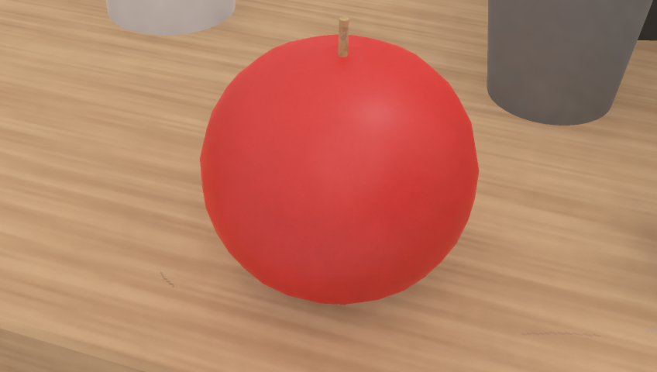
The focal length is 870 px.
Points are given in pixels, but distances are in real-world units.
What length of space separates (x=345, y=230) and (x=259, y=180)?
0.024 metres

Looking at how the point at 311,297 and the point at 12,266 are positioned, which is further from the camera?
the point at 12,266

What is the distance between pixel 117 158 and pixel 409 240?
13.6 centimetres

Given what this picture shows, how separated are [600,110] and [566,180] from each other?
46 mm

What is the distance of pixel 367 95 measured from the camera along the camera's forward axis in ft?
0.701

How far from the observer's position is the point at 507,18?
0.319 m

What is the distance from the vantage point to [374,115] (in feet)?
0.693

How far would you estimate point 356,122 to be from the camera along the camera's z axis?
210mm

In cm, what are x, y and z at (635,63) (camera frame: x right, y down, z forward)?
(13.3, -5.3, 37.7)

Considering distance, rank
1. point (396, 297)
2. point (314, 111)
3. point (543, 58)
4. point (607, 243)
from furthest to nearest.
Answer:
point (543, 58) > point (607, 243) > point (396, 297) > point (314, 111)

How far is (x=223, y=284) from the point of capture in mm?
258

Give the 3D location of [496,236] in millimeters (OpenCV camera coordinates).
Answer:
(54, 16, 279)

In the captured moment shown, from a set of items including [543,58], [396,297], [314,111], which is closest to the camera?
[314,111]

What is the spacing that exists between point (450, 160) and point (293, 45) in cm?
5.3

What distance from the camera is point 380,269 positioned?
21.9 cm

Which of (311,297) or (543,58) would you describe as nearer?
(311,297)

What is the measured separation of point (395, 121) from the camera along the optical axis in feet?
0.695

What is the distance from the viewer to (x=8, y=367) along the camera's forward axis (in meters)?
0.255

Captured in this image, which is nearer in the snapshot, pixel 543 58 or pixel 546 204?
pixel 546 204

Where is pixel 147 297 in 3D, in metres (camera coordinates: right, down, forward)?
(-0.053, 0.032, 0.254)

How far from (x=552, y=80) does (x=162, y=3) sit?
0.171 metres

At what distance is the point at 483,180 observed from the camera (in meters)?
0.304
